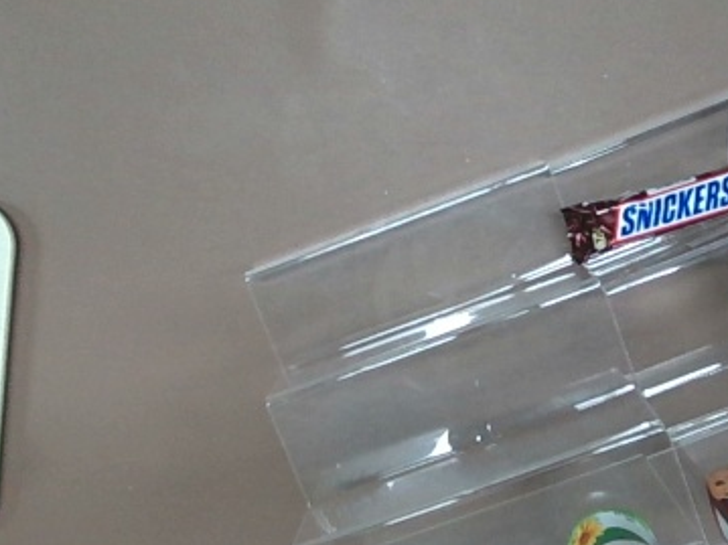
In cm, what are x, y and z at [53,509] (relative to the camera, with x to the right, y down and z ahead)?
(-22.9, 17.7, 62.6)

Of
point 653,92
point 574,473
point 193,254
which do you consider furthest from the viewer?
point 193,254

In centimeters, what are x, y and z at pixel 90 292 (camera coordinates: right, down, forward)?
(-19.6, 1.5, 60.4)

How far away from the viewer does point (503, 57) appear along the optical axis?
554 mm

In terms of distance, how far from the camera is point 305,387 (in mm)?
544

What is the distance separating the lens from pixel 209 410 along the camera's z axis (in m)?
0.606

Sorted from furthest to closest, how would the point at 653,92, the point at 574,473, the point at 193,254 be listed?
1. the point at 193,254
2. the point at 653,92
3. the point at 574,473

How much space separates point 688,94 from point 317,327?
1.015ft

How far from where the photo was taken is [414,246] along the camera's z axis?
57.1 cm

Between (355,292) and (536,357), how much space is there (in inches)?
5.58

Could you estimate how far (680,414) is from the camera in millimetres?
559

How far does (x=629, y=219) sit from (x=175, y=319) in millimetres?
328

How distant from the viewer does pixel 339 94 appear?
1.869 feet

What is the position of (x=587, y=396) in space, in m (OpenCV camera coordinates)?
(0.141, 0.078, 0.496)

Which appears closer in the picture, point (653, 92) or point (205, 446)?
point (653, 92)

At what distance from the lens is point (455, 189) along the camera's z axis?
56.5 cm

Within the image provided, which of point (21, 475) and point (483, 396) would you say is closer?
point (483, 396)

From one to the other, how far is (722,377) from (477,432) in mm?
181

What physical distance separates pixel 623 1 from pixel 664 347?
24.6 cm

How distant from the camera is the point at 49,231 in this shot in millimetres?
603

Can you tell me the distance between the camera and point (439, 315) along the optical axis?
573mm

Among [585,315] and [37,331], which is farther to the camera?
[37,331]

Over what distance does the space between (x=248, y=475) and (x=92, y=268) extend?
0.618 ft
